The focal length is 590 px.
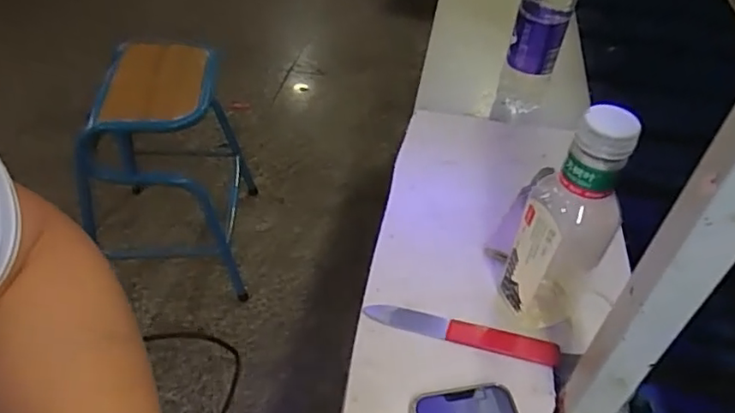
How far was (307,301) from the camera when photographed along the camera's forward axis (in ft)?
4.64

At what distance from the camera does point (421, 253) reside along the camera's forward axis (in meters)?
0.57

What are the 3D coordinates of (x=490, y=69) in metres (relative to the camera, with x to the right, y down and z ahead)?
(0.169, -0.188, 0.806)

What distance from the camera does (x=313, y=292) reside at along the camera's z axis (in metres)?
1.43

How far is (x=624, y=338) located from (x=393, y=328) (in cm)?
20.5

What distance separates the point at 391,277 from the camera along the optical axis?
54.8 cm

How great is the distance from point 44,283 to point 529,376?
1.196 feet

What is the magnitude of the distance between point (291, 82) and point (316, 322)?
0.98 meters

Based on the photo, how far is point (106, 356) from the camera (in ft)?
1.10

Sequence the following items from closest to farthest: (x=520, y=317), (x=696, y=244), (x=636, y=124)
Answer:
(x=696, y=244)
(x=636, y=124)
(x=520, y=317)

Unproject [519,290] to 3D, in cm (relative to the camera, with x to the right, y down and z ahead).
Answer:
(13.2, 7.3, 51.0)

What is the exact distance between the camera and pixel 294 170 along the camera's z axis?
1732 mm

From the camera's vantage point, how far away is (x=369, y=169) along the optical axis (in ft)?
5.67

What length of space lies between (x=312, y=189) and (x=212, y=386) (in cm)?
64.6

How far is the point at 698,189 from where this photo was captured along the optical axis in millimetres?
297

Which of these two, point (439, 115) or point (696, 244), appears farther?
point (439, 115)

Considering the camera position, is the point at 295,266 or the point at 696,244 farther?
the point at 295,266

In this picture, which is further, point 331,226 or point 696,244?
point 331,226

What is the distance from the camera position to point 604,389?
1.342ft

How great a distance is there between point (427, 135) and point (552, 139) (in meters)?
0.15

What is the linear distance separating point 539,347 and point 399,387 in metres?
0.13

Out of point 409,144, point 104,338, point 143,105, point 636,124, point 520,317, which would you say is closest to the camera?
point 104,338

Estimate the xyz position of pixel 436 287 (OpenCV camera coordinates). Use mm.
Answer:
(64, 75, 541)
